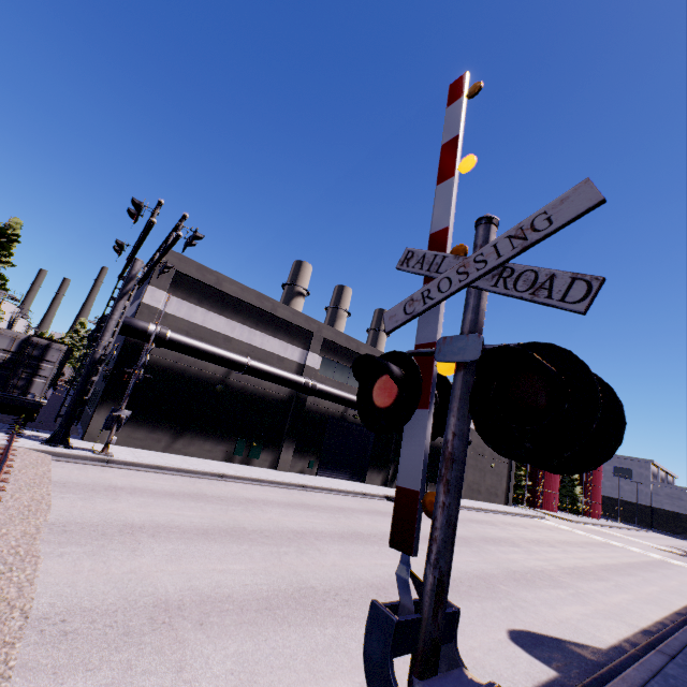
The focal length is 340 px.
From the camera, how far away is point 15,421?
1761cm

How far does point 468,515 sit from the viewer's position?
1031 inches

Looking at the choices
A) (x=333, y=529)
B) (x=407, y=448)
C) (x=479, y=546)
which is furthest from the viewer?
(x=479, y=546)

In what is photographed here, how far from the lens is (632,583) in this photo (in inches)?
642

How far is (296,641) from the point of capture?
5.55 m

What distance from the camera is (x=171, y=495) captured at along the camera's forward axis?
12102 mm

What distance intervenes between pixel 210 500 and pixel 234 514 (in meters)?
1.57

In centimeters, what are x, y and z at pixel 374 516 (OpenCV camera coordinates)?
(152, 860, 1703)

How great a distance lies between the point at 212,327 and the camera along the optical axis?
21156 mm

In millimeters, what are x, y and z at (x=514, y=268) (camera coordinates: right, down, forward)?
(1320, -575, 2648)

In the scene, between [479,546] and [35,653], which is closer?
[35,653]

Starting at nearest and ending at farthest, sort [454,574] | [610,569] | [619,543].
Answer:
[454,574] < [610,569] < [619,543]

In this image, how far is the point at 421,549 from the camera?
13125 mm

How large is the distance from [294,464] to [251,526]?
13.6 meters

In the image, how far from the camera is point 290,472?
931 inches

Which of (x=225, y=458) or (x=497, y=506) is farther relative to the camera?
(x=497, y=506)

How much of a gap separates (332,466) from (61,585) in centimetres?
2203

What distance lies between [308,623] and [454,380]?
6.01 m

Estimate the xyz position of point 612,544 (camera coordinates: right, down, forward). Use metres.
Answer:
(23.80, 17.82, 30.41)

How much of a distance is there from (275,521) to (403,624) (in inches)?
440

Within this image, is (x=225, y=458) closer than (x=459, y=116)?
No

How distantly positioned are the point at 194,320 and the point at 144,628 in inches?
692

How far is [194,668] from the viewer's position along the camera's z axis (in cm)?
446
